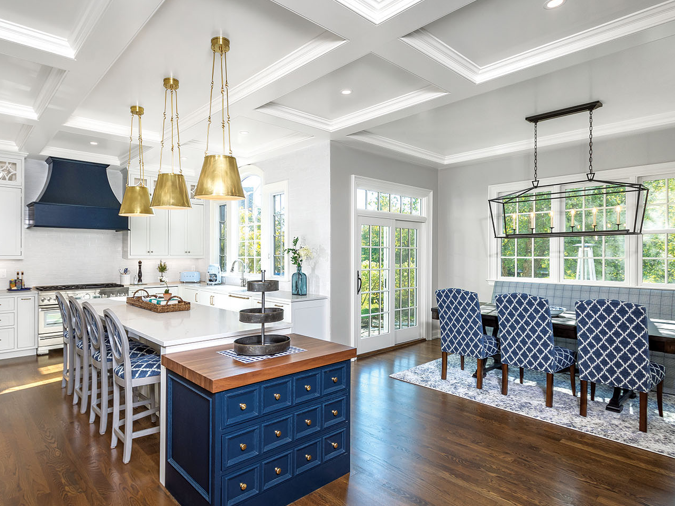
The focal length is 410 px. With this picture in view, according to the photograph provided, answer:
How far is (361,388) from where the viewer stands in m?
4.18

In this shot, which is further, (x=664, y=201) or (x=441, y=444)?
(x=664, y=201)

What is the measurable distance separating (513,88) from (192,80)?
284 cm

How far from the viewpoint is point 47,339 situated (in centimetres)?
518

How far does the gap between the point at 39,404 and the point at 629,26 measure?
5362 millimetres

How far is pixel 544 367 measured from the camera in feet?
12.3

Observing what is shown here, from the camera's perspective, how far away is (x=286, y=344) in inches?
94.4

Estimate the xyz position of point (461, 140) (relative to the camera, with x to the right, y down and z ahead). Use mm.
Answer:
(1613, -1481, 5509)

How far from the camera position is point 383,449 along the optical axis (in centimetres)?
293

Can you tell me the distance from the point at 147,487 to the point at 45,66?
10.5 feet

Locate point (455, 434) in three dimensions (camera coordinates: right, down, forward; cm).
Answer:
(89, 139, 321)

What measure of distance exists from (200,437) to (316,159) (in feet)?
12.6

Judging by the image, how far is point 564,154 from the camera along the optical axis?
5471 mm

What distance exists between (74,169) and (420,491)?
585cm

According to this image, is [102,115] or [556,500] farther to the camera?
[102,115]

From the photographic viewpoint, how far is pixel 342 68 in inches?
131

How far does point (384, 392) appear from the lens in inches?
161

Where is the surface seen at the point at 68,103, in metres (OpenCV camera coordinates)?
(-2.40, -1.33, 3.46)

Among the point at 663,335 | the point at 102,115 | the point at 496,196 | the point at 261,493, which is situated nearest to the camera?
the point at 261,493

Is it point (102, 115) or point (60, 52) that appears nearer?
point (60, 52)

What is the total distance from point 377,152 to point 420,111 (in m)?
1.41

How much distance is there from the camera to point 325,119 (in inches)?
181

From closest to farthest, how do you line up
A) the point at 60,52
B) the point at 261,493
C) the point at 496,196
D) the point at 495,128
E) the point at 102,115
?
the point at 261,493 → the point at 60,52 → the point at 102,115 → the point at 495,128 → the point at 496,196
